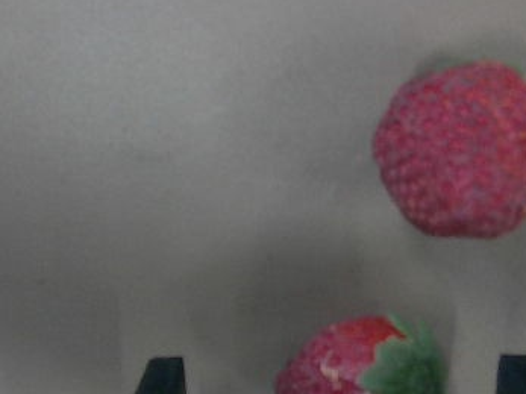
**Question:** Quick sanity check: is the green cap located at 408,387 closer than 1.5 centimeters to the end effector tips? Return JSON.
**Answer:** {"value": false}

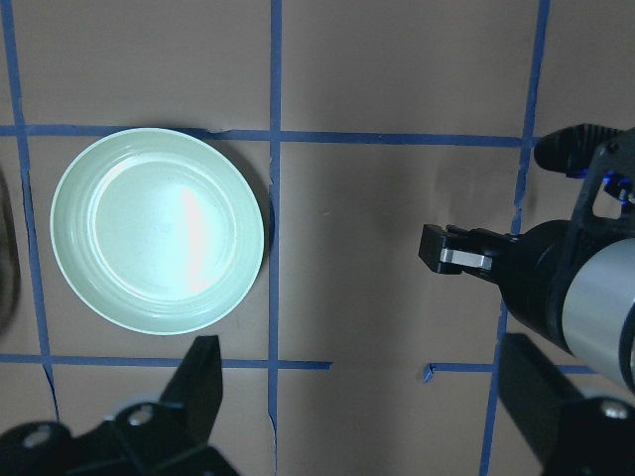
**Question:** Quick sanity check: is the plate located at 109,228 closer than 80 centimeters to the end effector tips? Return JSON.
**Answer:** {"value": true}

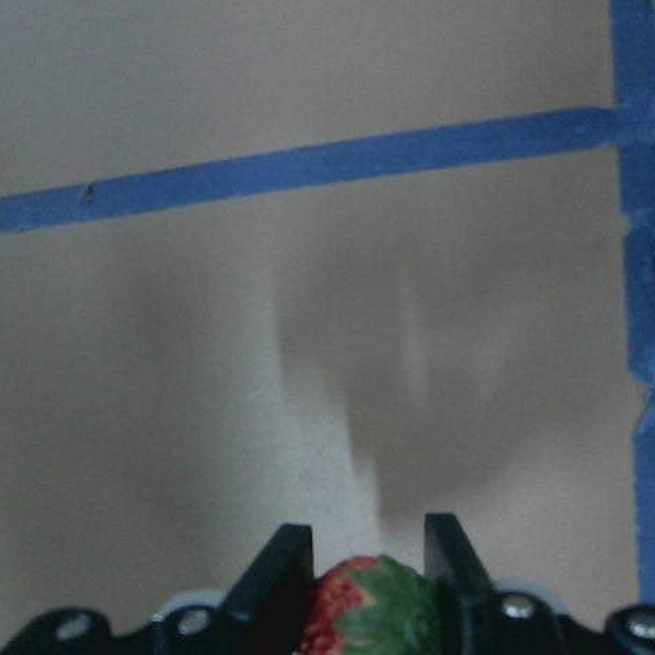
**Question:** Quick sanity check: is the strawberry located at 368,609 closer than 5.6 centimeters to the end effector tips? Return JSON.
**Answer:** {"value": true}

